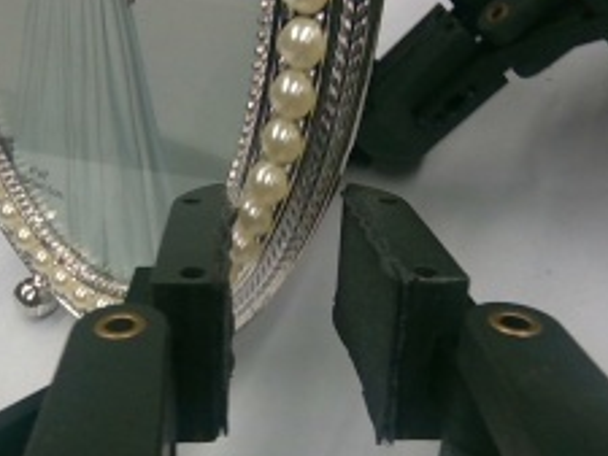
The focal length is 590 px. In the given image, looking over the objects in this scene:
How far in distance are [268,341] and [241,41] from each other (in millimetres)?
80

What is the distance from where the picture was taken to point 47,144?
151 millimetres

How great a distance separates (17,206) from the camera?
157 millimetres

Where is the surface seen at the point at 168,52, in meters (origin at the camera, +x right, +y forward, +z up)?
(-0.028, 0.120, 0.036)

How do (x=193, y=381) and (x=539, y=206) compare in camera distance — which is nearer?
(x=193, y=381)

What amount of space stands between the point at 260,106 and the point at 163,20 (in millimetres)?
31

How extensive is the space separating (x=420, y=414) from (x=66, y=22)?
0.374 ft

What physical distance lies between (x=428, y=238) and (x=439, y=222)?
8.8cm

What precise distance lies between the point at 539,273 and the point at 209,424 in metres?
0.11

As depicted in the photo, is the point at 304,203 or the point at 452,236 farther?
the point at 452,236

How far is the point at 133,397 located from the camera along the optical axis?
0.200 ft

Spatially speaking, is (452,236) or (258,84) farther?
(452,236)

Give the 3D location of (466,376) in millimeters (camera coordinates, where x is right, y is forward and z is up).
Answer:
(21, 76, -19)

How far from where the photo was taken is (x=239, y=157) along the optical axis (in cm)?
11.3

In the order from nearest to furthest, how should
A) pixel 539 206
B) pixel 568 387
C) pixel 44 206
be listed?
pixel 568 387
pixel 44 206
pixel 539 206

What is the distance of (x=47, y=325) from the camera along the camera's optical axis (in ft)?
0.54

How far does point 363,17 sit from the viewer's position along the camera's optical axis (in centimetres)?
9.5

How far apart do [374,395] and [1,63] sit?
4.96 inches

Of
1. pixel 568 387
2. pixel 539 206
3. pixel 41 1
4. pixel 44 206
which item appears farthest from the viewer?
pixel 539 206

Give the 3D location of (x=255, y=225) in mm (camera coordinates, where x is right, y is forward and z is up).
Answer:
(-9, 106, 0)

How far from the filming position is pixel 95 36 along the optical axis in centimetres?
13.1

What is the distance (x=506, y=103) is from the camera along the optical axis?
0.21 meters

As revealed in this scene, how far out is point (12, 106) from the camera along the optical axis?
0.15 metres
